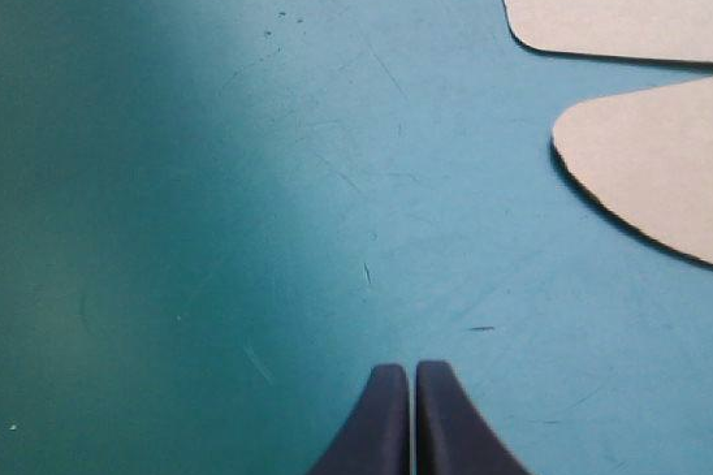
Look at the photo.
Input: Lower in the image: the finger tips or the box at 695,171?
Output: The finger tips.
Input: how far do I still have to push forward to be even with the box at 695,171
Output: 164 millimeters.
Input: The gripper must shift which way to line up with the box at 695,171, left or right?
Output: Right.
